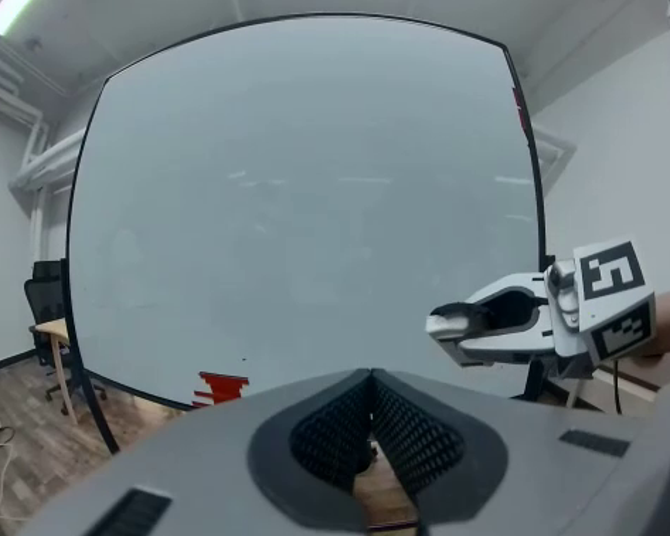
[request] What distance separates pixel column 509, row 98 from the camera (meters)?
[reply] Approx. 0.314 meters.
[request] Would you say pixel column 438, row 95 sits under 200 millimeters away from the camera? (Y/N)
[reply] N.
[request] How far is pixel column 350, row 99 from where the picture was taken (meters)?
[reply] Approx. 0.340 meters.
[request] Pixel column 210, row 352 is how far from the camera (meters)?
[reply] Approx. 0.371 meters.
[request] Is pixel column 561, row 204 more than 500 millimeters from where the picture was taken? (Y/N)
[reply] Y.
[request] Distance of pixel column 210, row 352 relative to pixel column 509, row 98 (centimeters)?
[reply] Approx. 83.7 centimeters.
